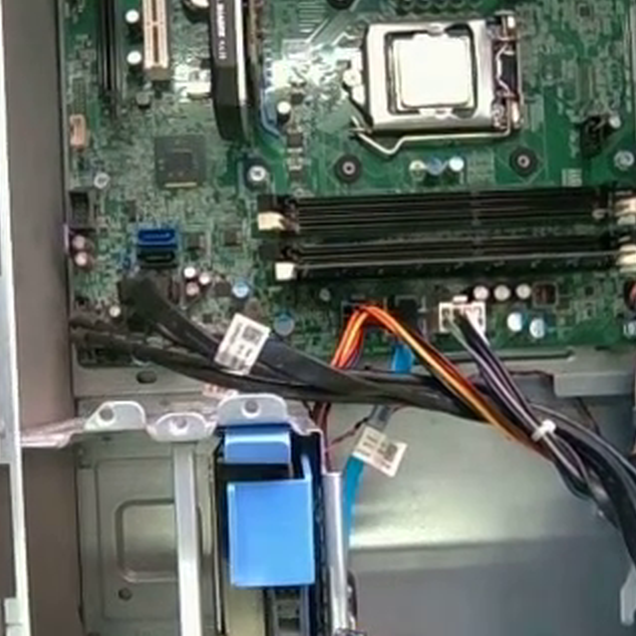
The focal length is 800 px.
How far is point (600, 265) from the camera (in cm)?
33.3
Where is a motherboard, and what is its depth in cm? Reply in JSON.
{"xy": [344, 95], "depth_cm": 33.9}
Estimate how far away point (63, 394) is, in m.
0.33
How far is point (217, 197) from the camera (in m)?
0.34
